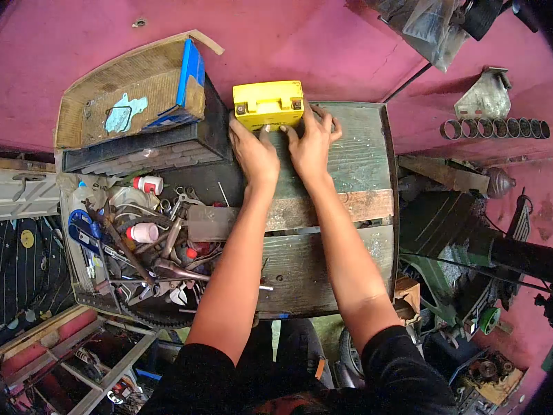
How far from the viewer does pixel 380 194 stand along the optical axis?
1.521 ft

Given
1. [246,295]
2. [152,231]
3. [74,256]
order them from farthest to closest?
[74,256] > [152,231] > [246,295]

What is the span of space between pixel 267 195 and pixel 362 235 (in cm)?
25.4

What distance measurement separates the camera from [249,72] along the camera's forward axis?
0.34 m

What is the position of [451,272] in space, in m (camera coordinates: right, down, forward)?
(0.784, 0.286, 0.677)

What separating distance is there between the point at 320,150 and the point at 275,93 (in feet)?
0.43

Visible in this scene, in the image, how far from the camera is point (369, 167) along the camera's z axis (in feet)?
1.51

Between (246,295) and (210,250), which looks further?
(210,250)

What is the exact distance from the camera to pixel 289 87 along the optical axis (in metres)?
0.32

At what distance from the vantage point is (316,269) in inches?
18.75

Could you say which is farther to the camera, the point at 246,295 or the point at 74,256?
the point at 74,256

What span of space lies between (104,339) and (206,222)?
4.845 feet

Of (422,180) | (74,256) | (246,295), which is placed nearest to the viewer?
(246,295)

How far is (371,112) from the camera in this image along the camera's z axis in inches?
17.67

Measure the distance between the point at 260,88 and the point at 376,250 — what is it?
43.1 centimetres

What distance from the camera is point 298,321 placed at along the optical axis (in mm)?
630

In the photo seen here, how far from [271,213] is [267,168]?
0.12 meters

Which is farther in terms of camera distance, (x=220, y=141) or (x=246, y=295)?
(x=220, y=141)

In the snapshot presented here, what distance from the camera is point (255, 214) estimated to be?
0.36m

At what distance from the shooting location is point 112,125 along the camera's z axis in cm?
23.1

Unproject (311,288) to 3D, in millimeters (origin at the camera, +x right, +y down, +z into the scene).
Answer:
(84, 192, 475)

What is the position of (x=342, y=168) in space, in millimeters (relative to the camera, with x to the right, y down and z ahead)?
(149, -87, 461)

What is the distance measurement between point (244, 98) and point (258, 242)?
247mm
